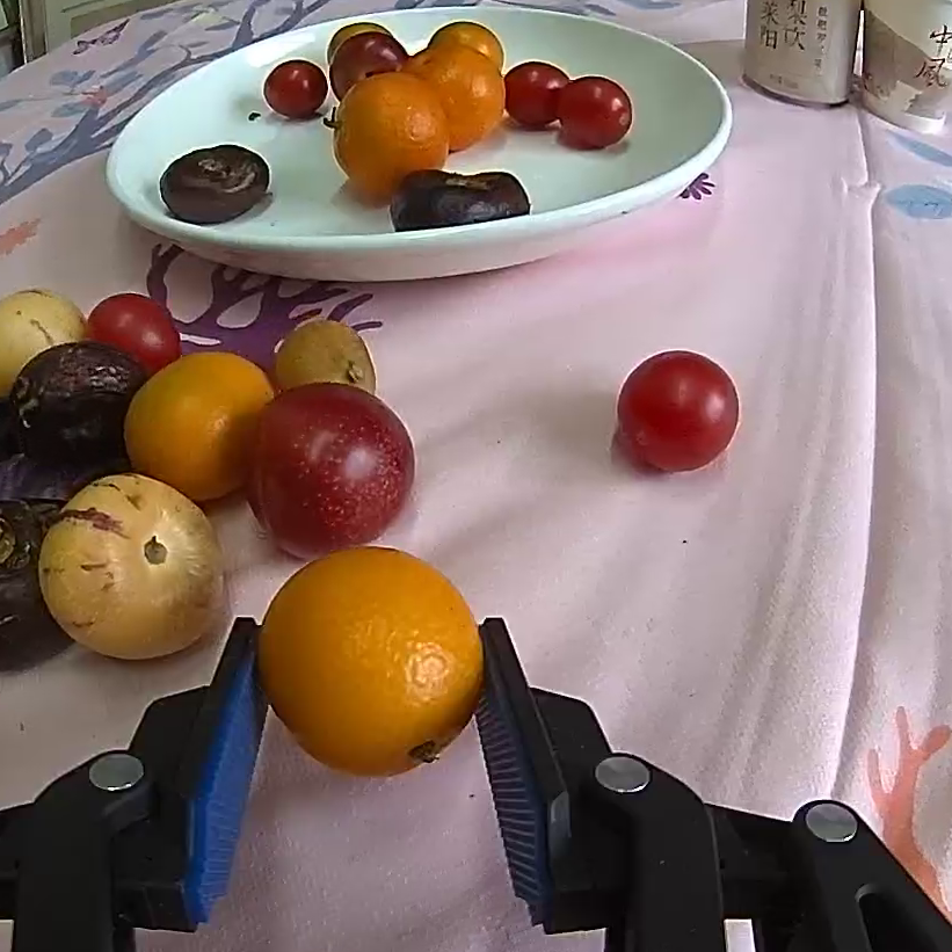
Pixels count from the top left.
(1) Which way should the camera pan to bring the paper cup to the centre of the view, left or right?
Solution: right
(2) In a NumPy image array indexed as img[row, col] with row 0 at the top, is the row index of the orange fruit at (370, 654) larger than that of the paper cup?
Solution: yes
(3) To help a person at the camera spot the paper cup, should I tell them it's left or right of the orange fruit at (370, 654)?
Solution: right
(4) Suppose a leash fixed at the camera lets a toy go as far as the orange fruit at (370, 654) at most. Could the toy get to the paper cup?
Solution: no
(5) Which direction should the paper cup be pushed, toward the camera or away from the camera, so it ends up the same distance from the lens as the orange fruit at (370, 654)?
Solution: toward the camera
